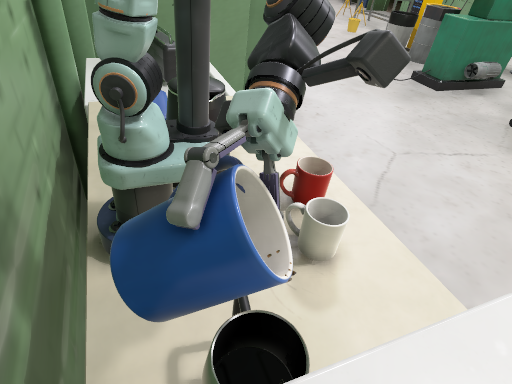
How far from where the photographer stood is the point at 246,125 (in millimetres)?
214

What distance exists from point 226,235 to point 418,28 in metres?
6.768

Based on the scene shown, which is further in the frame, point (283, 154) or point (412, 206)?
point (412, 206)

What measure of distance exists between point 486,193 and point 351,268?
251.4 cm

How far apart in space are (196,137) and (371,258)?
404mm

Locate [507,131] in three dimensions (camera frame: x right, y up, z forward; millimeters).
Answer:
(2813, 677, 3591)

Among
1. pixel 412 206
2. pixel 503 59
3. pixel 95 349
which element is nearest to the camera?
pixel 95 349

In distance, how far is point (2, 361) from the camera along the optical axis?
513mm

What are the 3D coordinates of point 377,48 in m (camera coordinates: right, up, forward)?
(0.066, 0.078, 0.175)

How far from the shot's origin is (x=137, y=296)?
192 millimetres

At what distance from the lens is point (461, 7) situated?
29.227ft

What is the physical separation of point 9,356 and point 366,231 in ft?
2.282

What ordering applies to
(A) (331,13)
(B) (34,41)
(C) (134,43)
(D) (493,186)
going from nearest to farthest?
(A) (331,13)
(C) (134,43)
(B) (34,41)
(D) (493,186)

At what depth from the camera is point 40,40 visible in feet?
3.864

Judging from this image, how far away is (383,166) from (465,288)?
3.940 ft

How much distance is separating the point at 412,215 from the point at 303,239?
6.143 feet

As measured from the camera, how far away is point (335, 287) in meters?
0.564

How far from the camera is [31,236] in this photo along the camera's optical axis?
0.743m

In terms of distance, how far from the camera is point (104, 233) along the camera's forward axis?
54.6cm

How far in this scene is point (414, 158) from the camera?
9.352ft

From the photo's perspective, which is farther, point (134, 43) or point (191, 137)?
point (191, 137)

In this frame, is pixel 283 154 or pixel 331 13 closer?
pixel 283 154

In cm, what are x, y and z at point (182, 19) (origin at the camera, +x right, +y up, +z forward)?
(-10.3, 24.1, 44.8)
